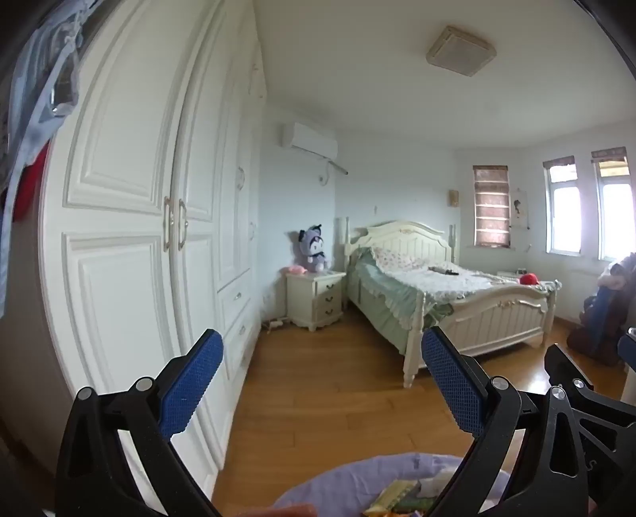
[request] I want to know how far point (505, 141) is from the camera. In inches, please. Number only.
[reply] 104.6
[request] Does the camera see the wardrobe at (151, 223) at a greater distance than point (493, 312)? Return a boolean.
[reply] false
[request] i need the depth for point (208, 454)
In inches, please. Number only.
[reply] 26.2
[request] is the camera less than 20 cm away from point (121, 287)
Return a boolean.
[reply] false
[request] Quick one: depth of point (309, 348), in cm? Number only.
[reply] 219.9
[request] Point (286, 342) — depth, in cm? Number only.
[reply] 230.1
